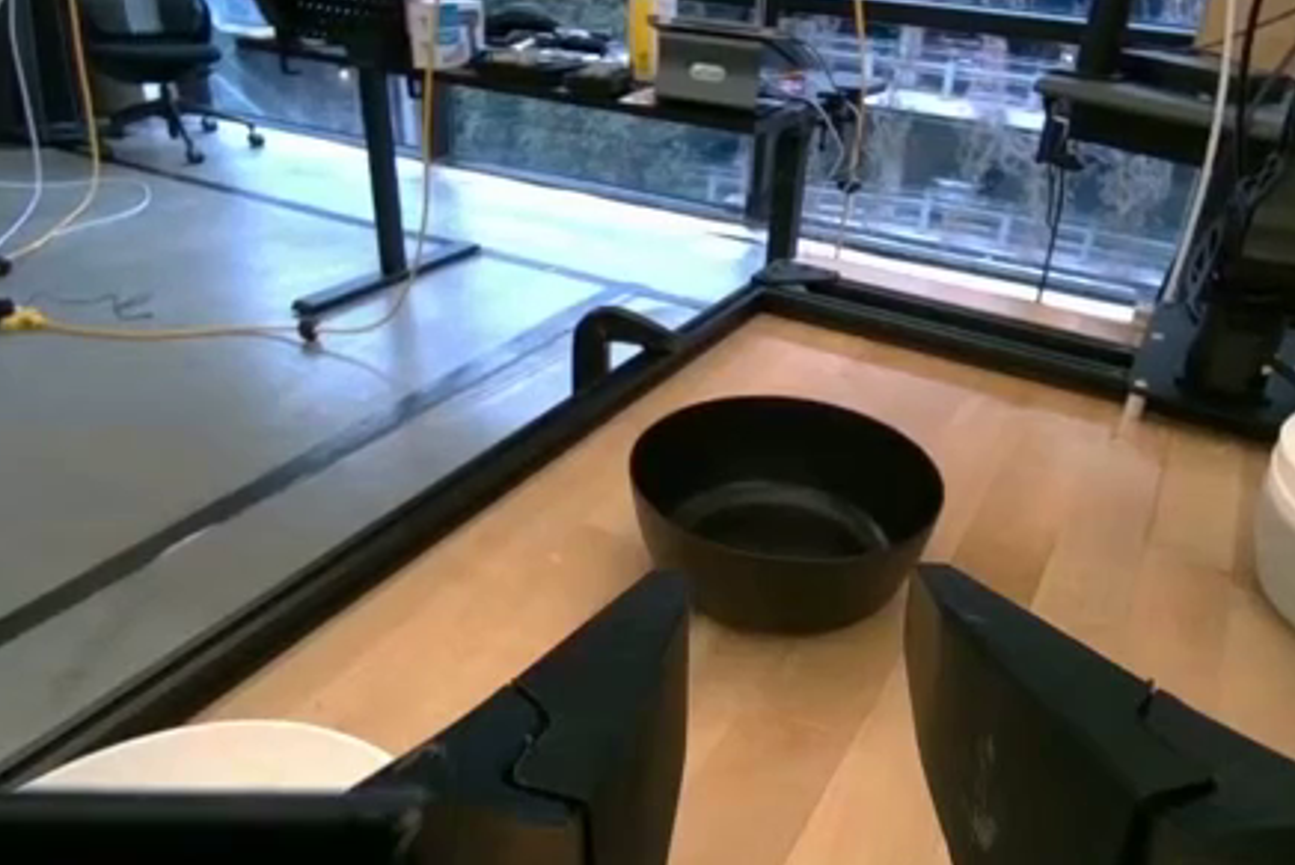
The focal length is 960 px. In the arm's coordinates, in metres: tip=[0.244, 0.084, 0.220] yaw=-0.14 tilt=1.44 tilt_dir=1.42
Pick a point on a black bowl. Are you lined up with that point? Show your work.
Black bowl: at (785, 509)
Spot straight below the gripper: below the picture
Gap right in the picture ≈ 0.048 m
Gap up in the picture ≈ 0.382 m
Picture right, in the arm's axes = (cos(yaw), sin(yaw)) = (cos(-0.14), sin(-0.14)) = (0.990, -0.140)
Picture up, in the arm's axes = (-sin(yaw), cos(yaw)) = (0.140, 0.990)
Move = gap right × picture right + gap up × picture up = 0.048 × (0.990, -0.140) + 0.382 × (0.140, 0.990) = (0.101, 0.371) m
Goal = tip + move = (0.244, 0.084) + (0.101, 0.371) = (0.345, 0.455) m
Distance to move = √(0.101² + 0.371²) = 0.385 m
Lined up (within 0.02 m)? 0.385 ≥ 0.02, so no
